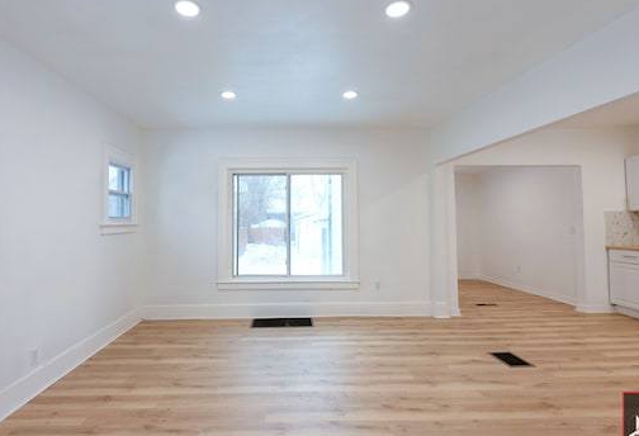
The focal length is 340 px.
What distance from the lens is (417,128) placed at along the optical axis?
4.67 m

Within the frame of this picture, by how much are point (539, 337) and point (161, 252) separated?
4.55 meters

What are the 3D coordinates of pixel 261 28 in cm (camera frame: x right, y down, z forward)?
(-37, -120, 210)

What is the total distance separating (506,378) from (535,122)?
2.06 m

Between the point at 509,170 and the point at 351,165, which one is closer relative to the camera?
the point at 351,165

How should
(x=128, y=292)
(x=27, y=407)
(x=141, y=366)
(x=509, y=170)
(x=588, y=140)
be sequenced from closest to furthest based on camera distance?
(x=27, y=407) < (x=141, y=366) < (x=128, y=292) < (x=588, y=140) < (x=509, y=170)

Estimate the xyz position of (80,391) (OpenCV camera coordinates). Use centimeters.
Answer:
(-181, 130, 251)

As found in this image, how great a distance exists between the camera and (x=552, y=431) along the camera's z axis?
2.21 meters

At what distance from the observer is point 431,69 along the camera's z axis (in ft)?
9.16

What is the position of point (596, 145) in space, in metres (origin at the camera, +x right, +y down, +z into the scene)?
(3.82, -1.02, 4.96)

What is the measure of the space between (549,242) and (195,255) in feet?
18.7

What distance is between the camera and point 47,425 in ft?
6.87

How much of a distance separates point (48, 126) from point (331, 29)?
2308mm

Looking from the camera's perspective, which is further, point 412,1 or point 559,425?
point 559,425

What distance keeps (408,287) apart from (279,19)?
3688mm

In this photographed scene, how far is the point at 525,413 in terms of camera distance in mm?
2393

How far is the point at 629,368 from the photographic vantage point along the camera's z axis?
311 centimetres

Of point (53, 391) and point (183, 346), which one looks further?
point (183, 346)

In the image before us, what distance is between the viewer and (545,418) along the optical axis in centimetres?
234

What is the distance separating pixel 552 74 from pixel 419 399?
2.58 m

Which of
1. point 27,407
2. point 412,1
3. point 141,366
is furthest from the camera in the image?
point 141,366

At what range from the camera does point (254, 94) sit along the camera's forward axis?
10.6 ft

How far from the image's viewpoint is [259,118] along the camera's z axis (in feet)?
13.2
